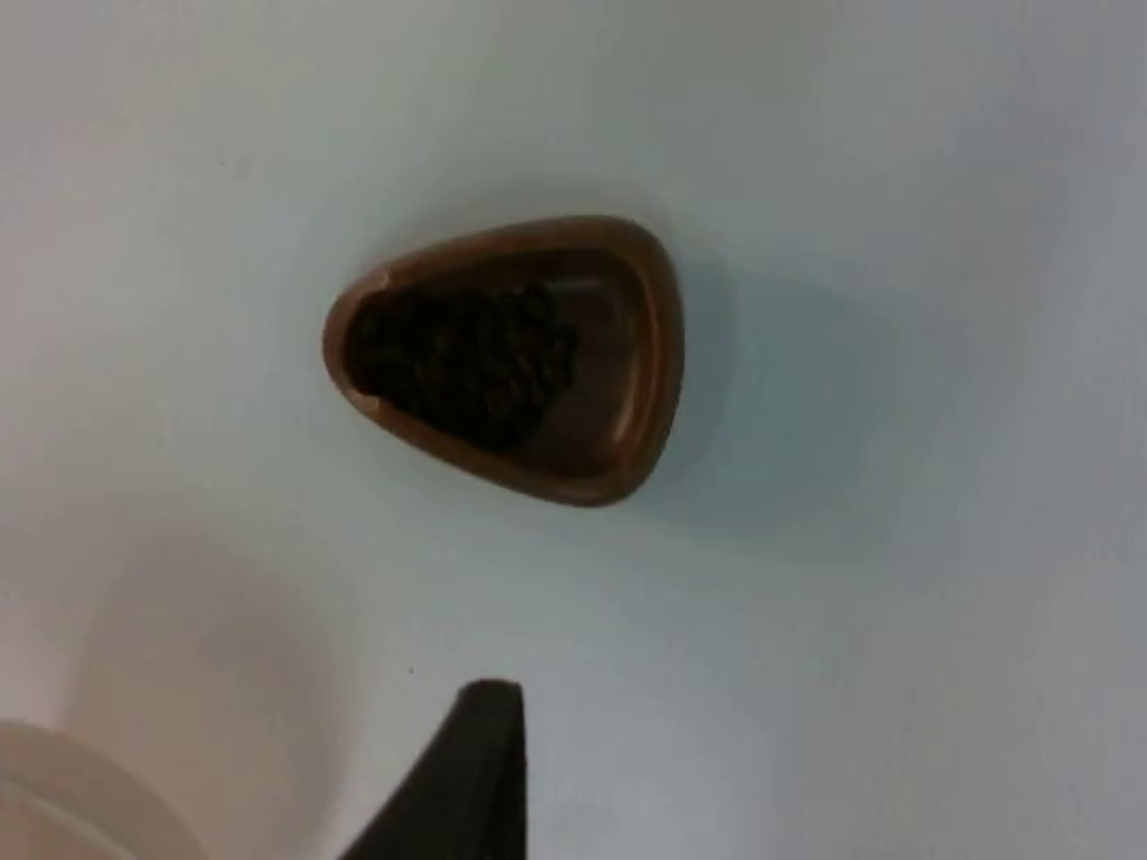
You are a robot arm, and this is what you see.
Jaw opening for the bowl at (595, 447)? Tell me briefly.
The real-world width of the bowl at (595, 447) is close to 6.7cm.
